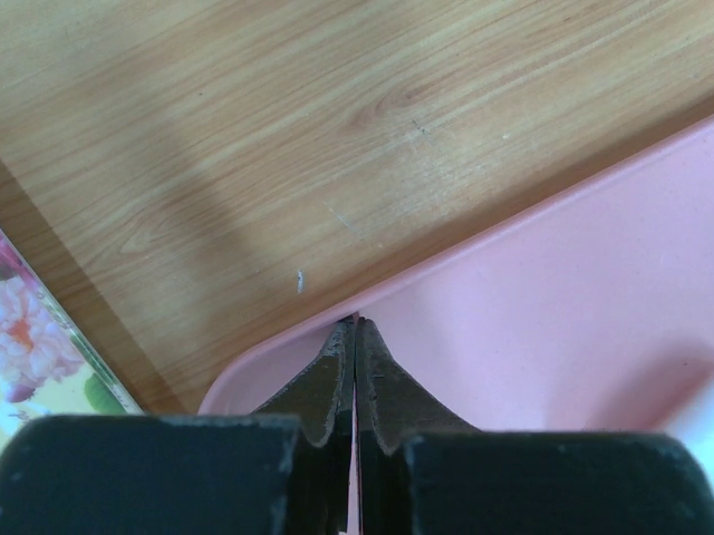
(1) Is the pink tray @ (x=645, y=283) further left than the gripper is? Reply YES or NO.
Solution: NO
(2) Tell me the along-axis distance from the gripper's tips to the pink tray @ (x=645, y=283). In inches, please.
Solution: roughly 0.9 in
